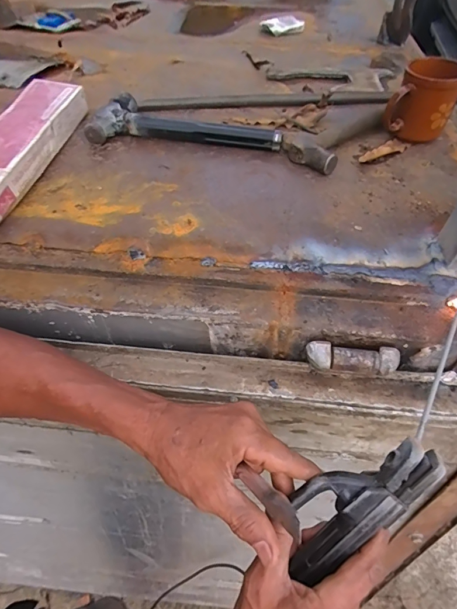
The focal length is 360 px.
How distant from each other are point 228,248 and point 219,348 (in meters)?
0.109

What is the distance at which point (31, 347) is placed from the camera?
1.056 feet

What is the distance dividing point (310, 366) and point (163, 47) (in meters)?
0.798

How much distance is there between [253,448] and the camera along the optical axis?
0.870 feet

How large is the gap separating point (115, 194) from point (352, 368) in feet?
1.131

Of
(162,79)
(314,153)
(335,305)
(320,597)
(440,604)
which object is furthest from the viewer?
(440,604)

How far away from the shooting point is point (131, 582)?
798 millimetres

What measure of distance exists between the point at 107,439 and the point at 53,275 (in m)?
0.198

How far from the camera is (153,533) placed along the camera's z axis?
1.966 feet

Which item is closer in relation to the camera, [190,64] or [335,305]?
[335,305]

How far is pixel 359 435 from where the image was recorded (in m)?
0.370

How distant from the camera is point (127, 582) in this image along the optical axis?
2.610 ft

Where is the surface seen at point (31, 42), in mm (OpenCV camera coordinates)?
(-473, -630, 868)

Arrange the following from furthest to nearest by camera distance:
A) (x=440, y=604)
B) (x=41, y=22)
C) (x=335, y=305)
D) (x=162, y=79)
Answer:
1. (x=440, y=604)
2. (x=41, y=22)
3. (x=162, y=79)
4. (x=335, y=305)

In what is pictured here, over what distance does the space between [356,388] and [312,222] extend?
18.4cm

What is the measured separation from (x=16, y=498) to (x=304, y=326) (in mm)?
541

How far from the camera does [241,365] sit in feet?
1.223

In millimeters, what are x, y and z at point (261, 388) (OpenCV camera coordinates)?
(32, 82, 351)

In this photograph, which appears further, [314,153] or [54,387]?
[314,153]

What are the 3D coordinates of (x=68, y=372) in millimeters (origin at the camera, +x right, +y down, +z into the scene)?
(-139, 59, 313)

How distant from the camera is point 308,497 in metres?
0.282

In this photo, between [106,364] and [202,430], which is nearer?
[202,430]

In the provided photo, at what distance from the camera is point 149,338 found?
39.6 cm
